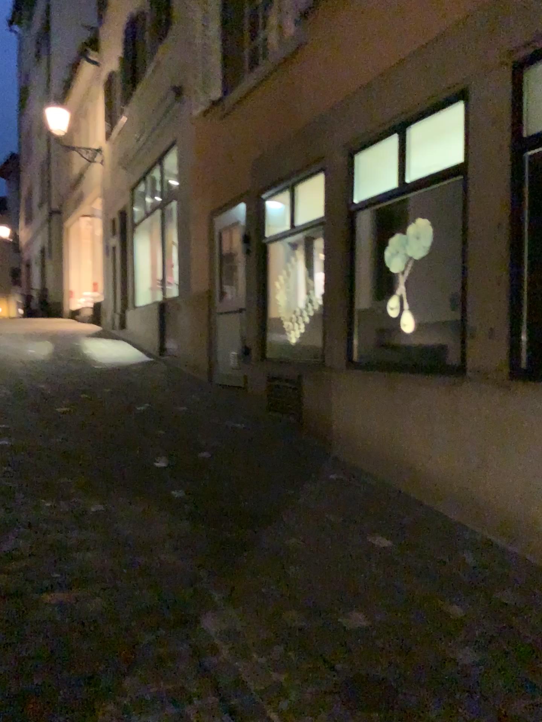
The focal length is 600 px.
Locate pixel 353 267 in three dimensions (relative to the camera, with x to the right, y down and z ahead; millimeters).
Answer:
(619, -636, 4445)

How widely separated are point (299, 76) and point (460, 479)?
340 centimetres

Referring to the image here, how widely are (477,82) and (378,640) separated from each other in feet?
9.17

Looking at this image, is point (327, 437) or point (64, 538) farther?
point (327, 437)

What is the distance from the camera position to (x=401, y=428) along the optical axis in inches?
147

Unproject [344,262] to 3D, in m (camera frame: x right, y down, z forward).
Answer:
(0.56, -0.68, 4.44)

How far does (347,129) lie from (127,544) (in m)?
3.16

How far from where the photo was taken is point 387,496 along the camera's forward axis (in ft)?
11.8

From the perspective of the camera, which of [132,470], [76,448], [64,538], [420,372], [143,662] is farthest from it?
[76,448]

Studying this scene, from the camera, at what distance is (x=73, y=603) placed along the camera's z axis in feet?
7.50

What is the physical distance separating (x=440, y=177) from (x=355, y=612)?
245 cm

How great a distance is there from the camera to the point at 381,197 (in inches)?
159

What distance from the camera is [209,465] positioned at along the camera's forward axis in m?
4.07

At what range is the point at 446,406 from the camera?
3355 millimetres

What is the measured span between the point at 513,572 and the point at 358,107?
3.13 m

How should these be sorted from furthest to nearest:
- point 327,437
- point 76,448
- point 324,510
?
point 327,437, point 76,448, point 324,510

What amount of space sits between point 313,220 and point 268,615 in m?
3.26

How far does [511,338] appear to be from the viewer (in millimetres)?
2967

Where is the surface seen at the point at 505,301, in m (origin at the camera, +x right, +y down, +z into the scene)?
(1.19, -0.26, 3.02)

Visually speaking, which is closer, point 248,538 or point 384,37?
point 248,538

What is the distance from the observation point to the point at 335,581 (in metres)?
2.59

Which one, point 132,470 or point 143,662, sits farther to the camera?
point 132,470

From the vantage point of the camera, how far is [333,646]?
214 cm
